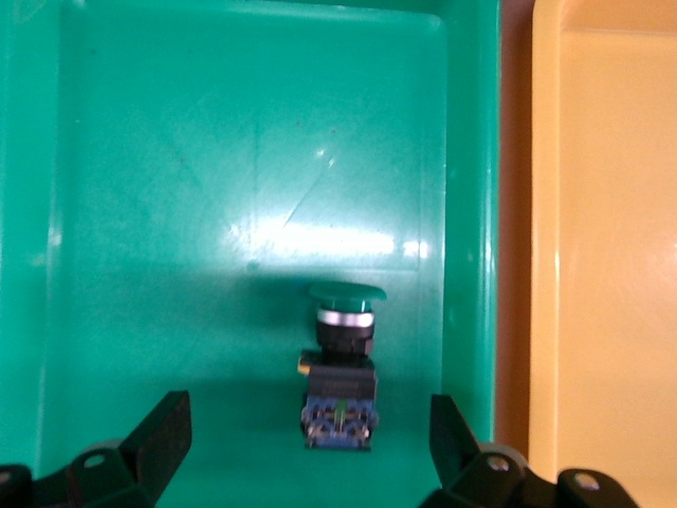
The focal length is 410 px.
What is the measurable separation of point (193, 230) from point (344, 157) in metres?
0.091

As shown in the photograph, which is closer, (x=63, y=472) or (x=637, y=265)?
(x=63, y=472)

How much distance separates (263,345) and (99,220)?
11.0 cm

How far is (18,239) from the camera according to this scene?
20.1 cm

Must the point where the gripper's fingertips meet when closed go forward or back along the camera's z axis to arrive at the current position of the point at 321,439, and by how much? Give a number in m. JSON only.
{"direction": "forward", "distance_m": 0.033}

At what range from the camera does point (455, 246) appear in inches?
8.83

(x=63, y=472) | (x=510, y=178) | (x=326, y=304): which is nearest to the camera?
(x=63, y=472)

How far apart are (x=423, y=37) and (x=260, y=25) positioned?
92mm

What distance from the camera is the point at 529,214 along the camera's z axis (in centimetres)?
21.2

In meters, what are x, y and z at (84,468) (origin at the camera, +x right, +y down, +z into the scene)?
(-0.065, 0.053, 0.102)

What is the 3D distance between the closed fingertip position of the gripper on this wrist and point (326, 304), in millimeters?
55

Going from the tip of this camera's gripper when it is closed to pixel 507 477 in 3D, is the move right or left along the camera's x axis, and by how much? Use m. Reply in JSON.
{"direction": "right", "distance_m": 0.051}

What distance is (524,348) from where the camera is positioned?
21.5 centimetres

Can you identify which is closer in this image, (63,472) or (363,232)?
(63,472)

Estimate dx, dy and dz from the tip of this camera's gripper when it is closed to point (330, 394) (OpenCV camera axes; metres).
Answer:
(0.006, 0.007, 0.033)

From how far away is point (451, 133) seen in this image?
0.229m

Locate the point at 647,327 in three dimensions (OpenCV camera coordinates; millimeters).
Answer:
(179, 42, 237)

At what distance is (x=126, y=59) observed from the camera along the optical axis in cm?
22.0

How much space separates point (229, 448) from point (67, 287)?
12.1 centimetres

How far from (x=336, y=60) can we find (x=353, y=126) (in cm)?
3.9

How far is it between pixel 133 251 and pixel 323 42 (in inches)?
6.10

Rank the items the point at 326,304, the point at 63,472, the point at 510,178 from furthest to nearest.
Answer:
the point at 510,178, the point at 326,304, the point at 63,472

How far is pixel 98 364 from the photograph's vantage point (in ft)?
0.702

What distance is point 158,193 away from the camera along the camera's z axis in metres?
0.219

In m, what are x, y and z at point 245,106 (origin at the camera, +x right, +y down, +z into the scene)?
(-0.052, -0.082, 0.224)

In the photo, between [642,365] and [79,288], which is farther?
[642,365]

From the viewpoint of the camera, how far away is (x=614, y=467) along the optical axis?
0.766 feet
